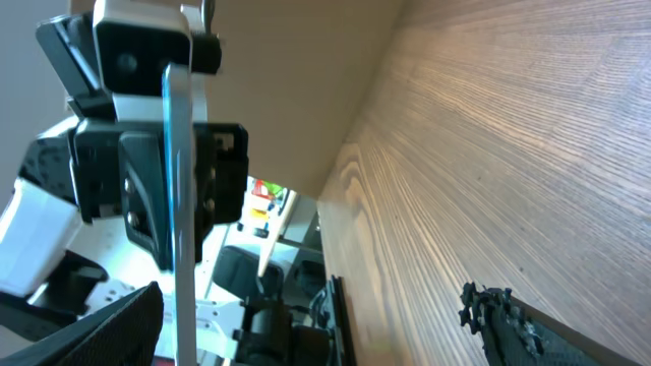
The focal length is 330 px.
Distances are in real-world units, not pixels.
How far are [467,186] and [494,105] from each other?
0.302ft

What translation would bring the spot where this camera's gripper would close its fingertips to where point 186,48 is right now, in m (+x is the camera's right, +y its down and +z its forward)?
(-0.069, -0.103, 0.073)

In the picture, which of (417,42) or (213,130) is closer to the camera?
(213,130)

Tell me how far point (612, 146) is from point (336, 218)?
1.872ft

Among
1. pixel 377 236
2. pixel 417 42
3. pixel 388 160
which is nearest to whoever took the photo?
pixel 377 236

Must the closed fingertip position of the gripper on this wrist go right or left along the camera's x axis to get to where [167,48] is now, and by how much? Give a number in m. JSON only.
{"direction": "left", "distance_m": 0.077}

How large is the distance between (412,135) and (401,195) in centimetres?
9.9

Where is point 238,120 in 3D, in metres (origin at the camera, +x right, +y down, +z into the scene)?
(-0.214, -0.157, 0.843)

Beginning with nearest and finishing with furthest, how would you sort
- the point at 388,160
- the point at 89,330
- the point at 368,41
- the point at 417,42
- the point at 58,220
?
the point at 89,330
the point at 58,220
the point at 388,160
the point at 417,42
the point at 368,41

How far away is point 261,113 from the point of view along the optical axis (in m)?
0.84

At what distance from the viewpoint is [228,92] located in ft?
2.65

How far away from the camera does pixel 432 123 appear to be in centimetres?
46.7

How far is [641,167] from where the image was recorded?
0.661ft

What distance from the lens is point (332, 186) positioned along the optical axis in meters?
0.87

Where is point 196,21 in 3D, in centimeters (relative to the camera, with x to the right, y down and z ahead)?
(-6.6, -8.4, 17.2)

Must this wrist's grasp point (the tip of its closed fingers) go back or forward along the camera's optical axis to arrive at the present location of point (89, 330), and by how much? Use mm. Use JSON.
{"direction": "back", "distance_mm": 29}

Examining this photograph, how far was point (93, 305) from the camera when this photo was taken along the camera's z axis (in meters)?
0.40

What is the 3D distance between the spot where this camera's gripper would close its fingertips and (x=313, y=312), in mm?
554

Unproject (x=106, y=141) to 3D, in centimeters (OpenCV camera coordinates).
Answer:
(-11.6, -2.2, 17.6)

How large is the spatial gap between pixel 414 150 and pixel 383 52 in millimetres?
412

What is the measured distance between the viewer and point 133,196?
0.18 m

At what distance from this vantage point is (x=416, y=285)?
0.39 m

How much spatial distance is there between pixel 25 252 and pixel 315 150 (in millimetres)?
661

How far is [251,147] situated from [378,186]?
0.43m

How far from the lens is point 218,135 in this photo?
8.41 inches

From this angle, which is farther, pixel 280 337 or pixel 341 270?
pixel 341 270

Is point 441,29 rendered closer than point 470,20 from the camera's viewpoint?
No
